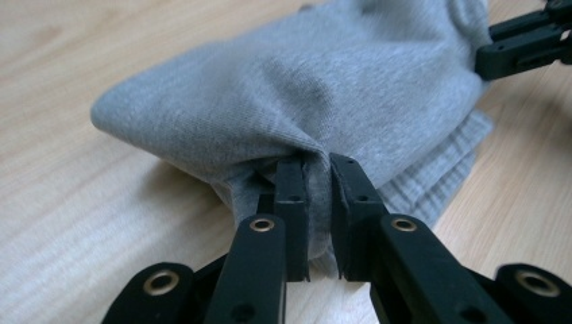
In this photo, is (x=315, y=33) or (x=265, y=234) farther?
(x=315, y=33)

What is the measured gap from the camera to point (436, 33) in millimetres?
170

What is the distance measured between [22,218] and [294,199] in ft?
0.413

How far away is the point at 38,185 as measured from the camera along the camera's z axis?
0.434ft

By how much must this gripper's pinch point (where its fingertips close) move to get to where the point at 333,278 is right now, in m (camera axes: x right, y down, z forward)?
(0.014, 0.050, 0.030)

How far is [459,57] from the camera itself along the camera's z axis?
0.179m

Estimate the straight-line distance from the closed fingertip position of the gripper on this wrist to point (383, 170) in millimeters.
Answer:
31

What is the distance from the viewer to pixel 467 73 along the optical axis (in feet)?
0.592

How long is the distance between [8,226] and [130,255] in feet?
0.166

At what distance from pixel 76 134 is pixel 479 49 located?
23.6cm

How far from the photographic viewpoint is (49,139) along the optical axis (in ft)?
0.468

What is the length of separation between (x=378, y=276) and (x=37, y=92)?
0.604 feet

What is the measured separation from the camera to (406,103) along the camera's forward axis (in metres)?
0.142

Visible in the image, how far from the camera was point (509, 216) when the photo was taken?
0.187 m

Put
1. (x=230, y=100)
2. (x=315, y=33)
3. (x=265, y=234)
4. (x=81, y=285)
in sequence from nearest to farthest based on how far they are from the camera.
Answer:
(x=265, y=234) → (x=230, y=100) → (x=81, y=285) → (x=315, y=33)

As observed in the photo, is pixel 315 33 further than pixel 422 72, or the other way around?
pixel 315 33

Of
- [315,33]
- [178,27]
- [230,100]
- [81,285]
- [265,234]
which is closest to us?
[265,234]

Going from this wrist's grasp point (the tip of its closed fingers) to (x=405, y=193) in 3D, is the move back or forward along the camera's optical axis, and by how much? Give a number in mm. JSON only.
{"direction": "forward", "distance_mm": 42}

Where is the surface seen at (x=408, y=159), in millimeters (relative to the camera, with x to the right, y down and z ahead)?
(54, -1, 131)

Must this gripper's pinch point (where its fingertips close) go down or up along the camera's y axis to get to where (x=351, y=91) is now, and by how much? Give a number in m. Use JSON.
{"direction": "up", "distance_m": 0.033}

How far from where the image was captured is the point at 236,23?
21.0 cm

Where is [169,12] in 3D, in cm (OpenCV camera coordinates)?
(-8.0, -10.2, 19.9)

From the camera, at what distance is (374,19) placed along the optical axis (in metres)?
0.183

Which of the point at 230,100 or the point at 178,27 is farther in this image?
the point at 178,27

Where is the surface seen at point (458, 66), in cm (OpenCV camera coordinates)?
(10.5, -5.8, 17.7)

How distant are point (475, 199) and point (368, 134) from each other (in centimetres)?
11.8

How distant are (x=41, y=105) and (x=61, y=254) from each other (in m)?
0.079
